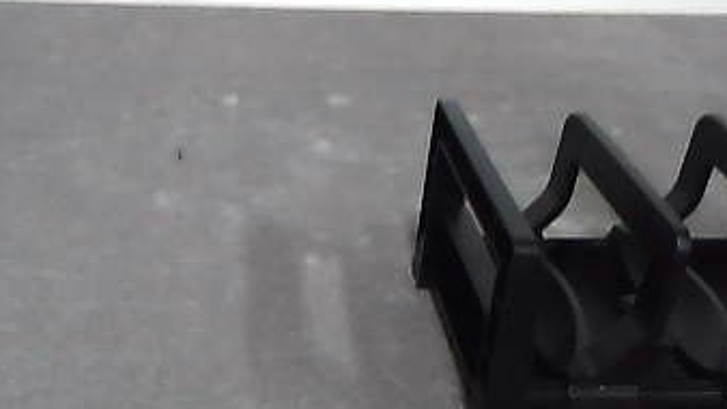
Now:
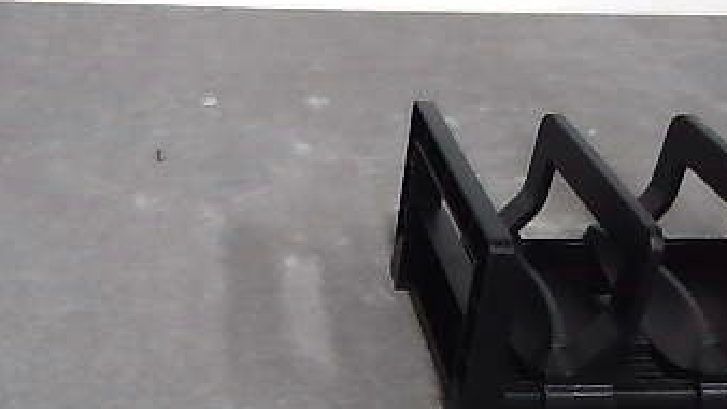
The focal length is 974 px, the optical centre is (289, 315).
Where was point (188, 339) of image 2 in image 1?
[208, 337]
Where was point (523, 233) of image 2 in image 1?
[547, 233]
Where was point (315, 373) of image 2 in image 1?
[336, 372]
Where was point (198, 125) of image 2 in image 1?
[220, 124]
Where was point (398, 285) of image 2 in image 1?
[420, 284]
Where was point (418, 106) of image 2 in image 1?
[441, 105]
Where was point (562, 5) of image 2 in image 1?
[585, 4]
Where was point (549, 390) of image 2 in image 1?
[573, 391]
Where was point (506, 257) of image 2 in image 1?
[529, 256]
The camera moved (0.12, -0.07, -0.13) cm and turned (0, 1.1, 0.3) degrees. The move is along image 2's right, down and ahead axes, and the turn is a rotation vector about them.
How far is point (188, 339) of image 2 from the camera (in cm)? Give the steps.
In image 1: (208, 337)
Lens distortion: small
Without the rotation = (208, 337) rotated by (0, -1.1, -0.3) degrees = (189, 338)
Parallax in x = 189 − 188 = 1 px, too small to triangulate
Depth ≈ 36.8 cm
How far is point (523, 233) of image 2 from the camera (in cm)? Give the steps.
In image 1: (547, 233)
Lens distortion: small
Without the rotation = (547, 233) rotated by (0, -1.1, -0.3) degrees = (527, 232)
Parallax in x = 527 − 523 = 4 px, too small to triangulate
Depth ≈ 45.4 cm
